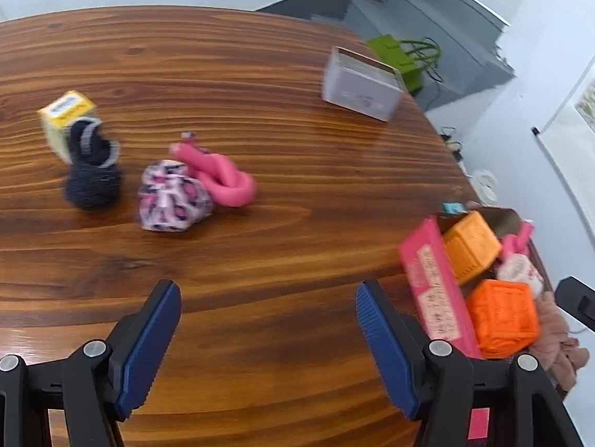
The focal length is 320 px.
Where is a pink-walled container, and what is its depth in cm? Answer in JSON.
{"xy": [432, 288], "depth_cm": 25.5}
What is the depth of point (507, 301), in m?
0.197
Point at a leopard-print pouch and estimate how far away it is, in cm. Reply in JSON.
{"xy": [173, 199], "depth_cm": 24.1}
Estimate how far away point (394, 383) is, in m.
0.073
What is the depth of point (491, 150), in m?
1.181
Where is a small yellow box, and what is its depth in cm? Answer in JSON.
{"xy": [66, 119], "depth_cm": 24.6}
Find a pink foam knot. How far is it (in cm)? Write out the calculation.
Pixel: (219, 176)
Edge pixels: (174, 143), (250, 203)
Size in the image = √((250 - 174)² + (203 - 143)²) = 97 px
Actual size ≈ 8.7 cm
Depth = focal length × actual size / size in the image = 320 × 8.7 / 97 = 28.7 cm
